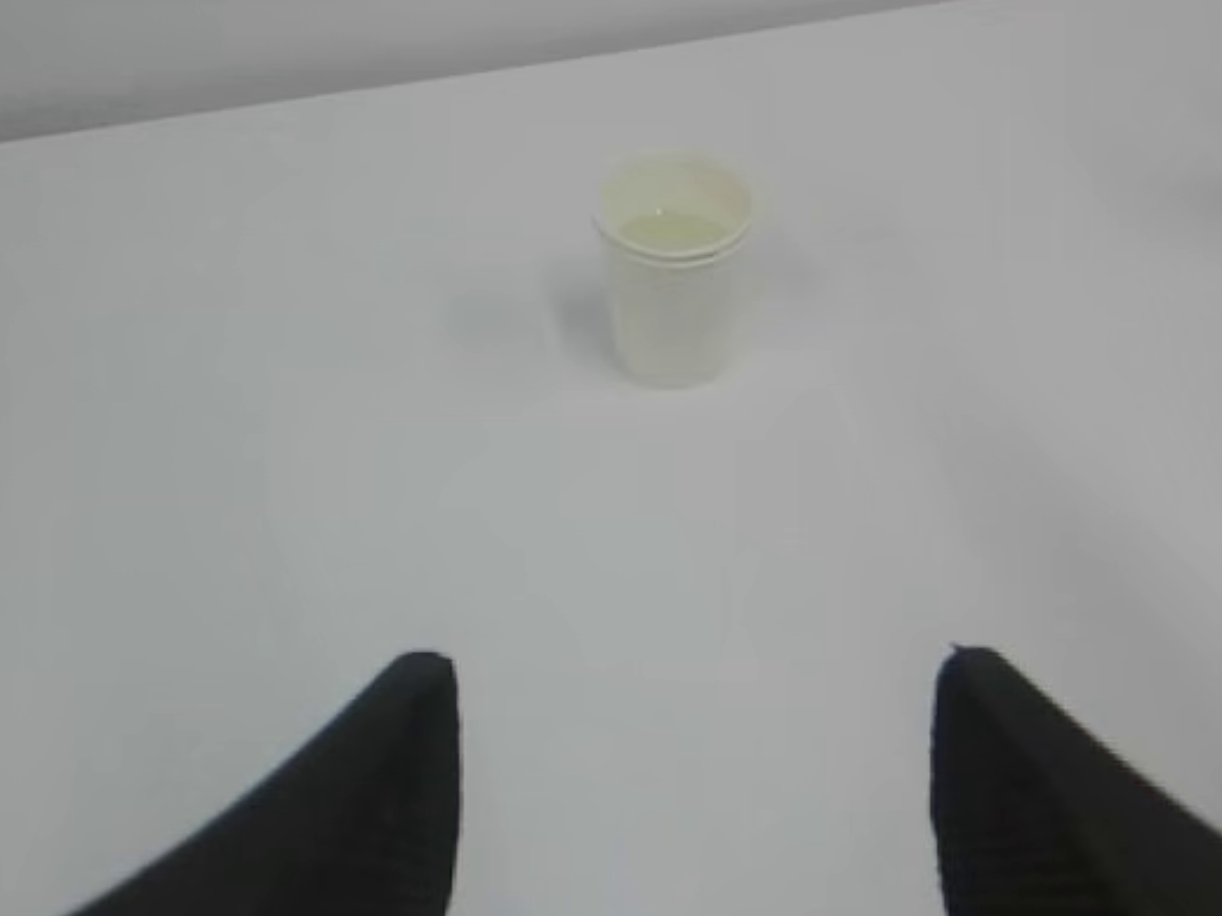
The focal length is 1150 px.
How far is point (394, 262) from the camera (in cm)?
58.9
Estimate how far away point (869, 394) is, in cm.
52.9
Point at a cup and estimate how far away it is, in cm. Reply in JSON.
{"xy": [672, 210], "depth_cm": 50.2}
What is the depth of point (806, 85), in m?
0.71
